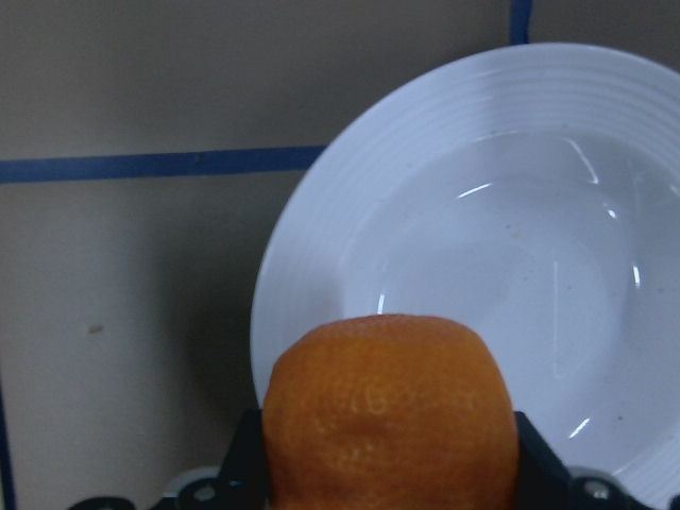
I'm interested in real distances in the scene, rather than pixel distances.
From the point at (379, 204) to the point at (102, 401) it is 0.150 meters.
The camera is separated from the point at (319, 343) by 0.137 meters.
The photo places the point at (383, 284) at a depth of 0.207 meters.
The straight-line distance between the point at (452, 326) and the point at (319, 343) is 0.041 meters.
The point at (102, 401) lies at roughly 0.217 meters from the camera.
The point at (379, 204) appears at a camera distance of 0.191 meters.
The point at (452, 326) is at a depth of 0.148 meters.
